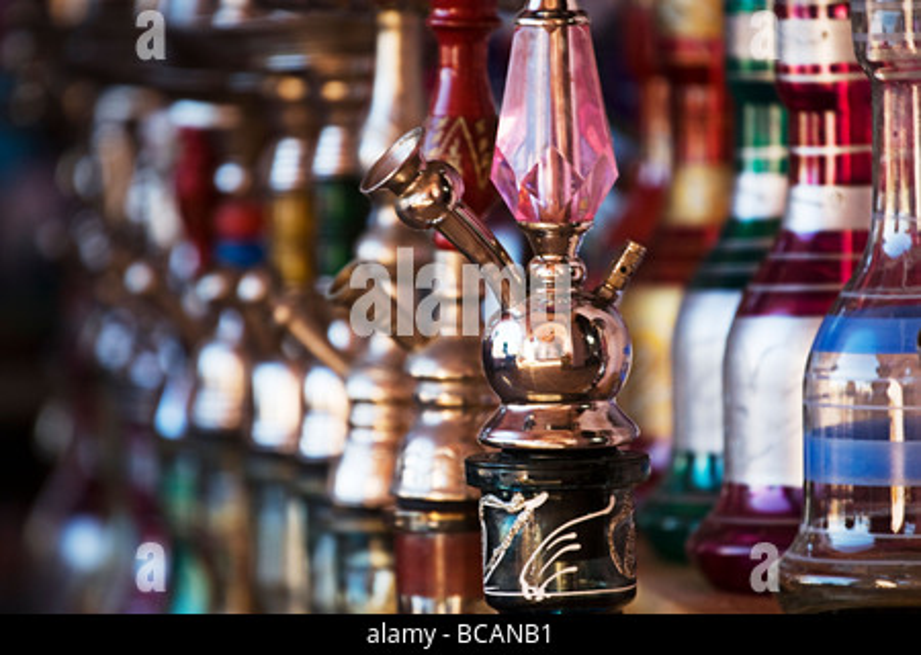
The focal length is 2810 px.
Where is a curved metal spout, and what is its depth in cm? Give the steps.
Location: (443, 211)
Opposite edges: (385, 152), (520, 295)
Size in the image = sqrt((520 - 385)**2 + (295 - 152)**2) = 197 px
Actual size ~ 6.9 cm
Distance from the camera = focal length * actual size / size in the image = 2810 * 6.9 / 197 = 98.4 cm
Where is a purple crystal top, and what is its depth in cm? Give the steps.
Location: (553, 125)
Opposite edges: (551, 19), (555, 222)
Size in the image = sqrt((555 - 551)**2 + (222 - 19)**2) = 203 px
Actual size ~ 6.9 cm
Distance from the camera = focal length * actual size / size in the image = 2810 * 6.9 / 203 = 95.5 cm
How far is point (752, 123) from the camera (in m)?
1.141
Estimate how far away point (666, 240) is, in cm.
129.2
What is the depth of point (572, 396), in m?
0.950
